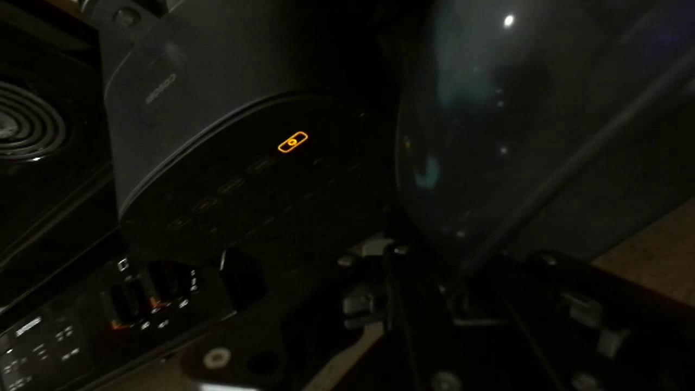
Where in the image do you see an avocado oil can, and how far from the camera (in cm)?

This photo doesn't show any avocado oil can.

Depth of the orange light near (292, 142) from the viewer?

I'd estimate 28.5 centimetres.

